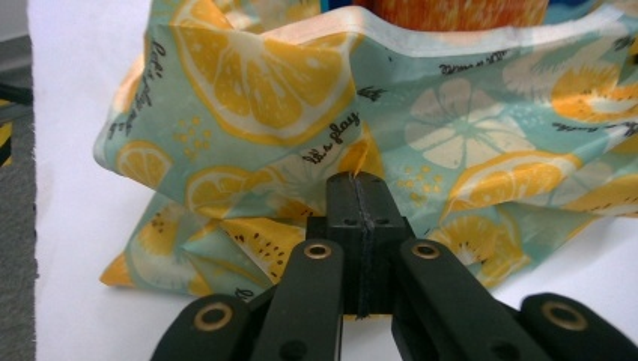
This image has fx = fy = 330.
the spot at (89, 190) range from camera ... 17.6 cm
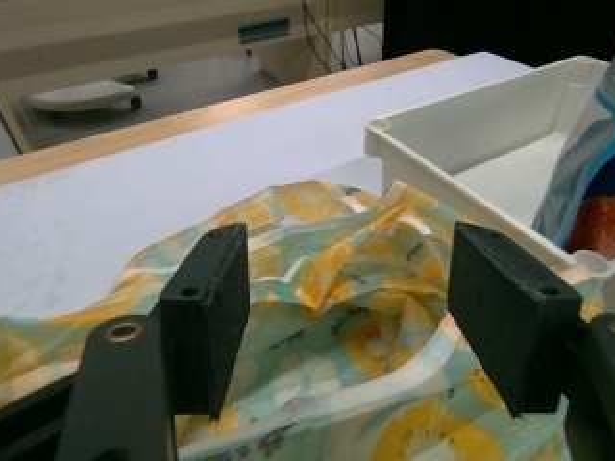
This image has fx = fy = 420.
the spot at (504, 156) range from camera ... 43.0 cm
